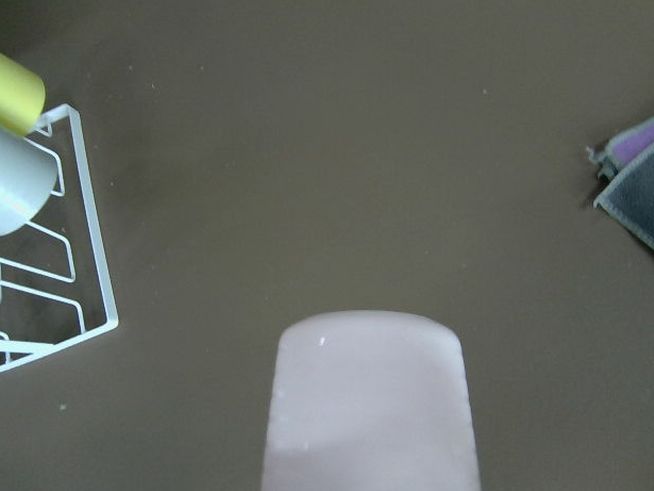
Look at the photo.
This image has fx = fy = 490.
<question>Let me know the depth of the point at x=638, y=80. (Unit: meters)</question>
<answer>Approx. 0.374 m</answer>
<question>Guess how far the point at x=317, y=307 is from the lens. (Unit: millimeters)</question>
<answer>Approx. 392 mm</answer>
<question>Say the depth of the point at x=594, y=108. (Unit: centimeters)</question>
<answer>Approx. 37.7 cm</answer>
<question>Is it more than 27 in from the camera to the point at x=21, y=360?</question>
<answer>No</answer>
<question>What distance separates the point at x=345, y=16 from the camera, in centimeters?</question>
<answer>Approx. 44.7 cm</answer>
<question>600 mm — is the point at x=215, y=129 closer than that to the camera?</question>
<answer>Yes</answer>
